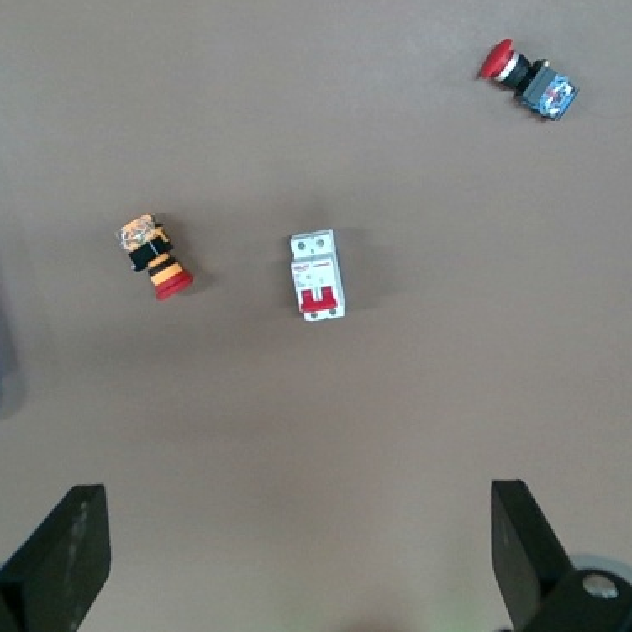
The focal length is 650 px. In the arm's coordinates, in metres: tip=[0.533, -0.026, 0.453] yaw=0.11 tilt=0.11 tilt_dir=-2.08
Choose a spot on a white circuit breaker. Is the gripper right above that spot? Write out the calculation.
White circuit breaker: at (320, 276)
Where the gripper would land: (356, 222)
Error right in the image ≈ -0.029 m
Error up in the image ≈ -0.037 m
Image right, in the arm's axes = (cos(yaw), sin(yaw)) = (cos(0.11), sin(0.11)) = (0.994, 0.110)
Image up, in the arm's axes = (-sin(yaw), cos(yaw)) = (-0.110, 0.994)
Move = error right × image right + error up × image up = -0.029 × (0.994, 0.110) + (-0.037) × (-0.110, 0.994) = (-0.025, -0.040) m
New position = tip + move = (0.533, -0.026) + (-0.025, -0.040) = (0.508, -0.066) m
Distance to move = √((-0.025)² + (-0.040)²) = 0.047 m
Lined up (within 0.02 m)? 0.047 ≥ 0.02, so no
